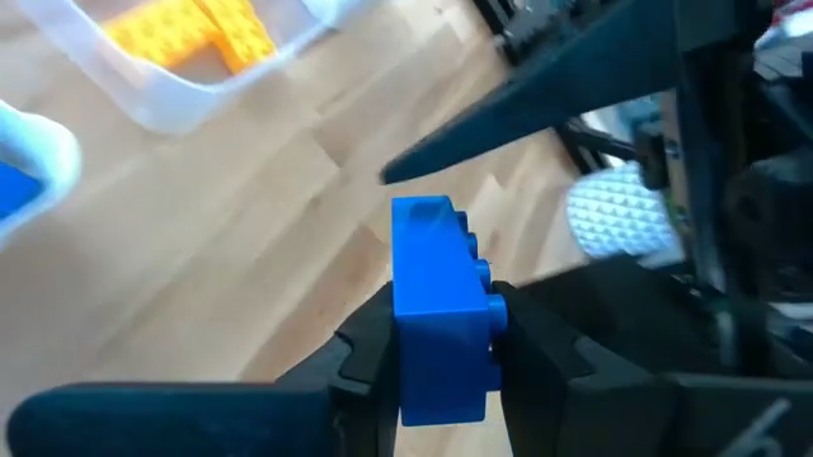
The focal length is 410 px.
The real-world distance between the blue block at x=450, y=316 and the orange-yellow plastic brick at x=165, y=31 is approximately 275mm.
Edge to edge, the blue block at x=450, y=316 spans 23mm.
